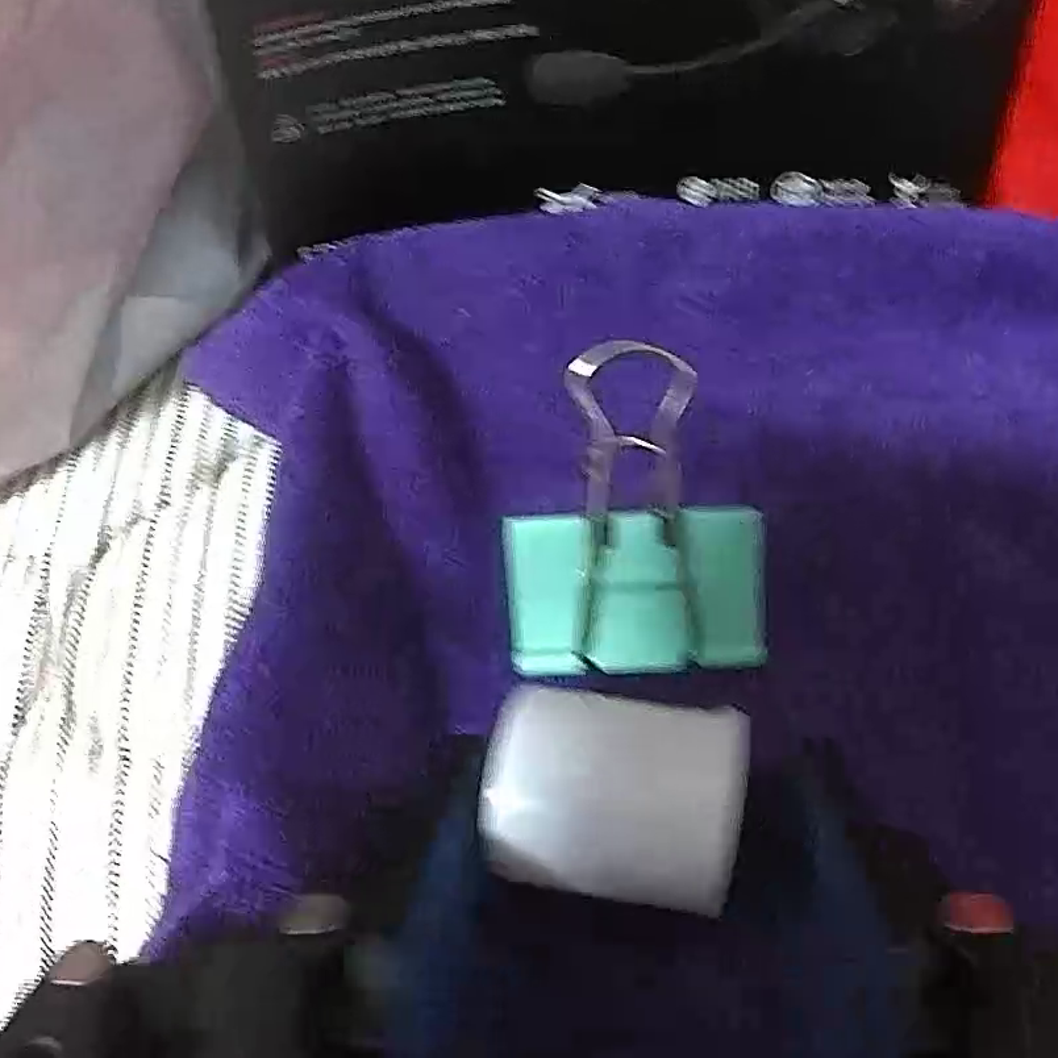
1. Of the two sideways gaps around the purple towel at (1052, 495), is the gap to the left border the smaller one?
No
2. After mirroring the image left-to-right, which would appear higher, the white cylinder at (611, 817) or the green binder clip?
The green binder clip
